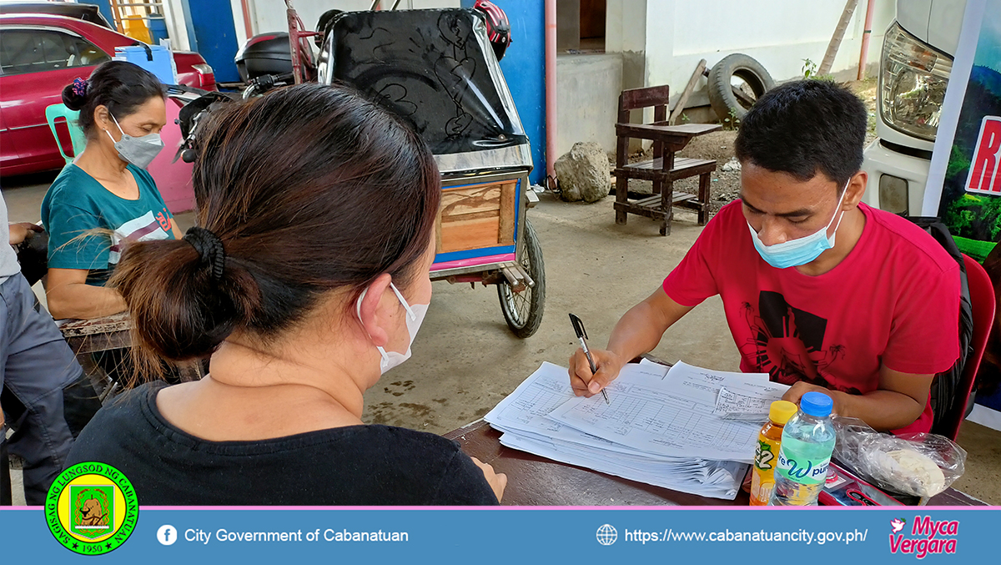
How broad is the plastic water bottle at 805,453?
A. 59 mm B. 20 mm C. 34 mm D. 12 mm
A
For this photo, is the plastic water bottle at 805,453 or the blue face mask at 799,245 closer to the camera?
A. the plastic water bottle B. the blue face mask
A
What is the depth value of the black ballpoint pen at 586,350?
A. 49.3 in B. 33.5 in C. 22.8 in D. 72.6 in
A
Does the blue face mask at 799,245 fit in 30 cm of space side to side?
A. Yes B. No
A
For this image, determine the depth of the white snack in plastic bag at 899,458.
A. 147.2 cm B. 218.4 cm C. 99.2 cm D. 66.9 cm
C
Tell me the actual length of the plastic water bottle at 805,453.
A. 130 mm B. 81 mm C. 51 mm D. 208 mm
A
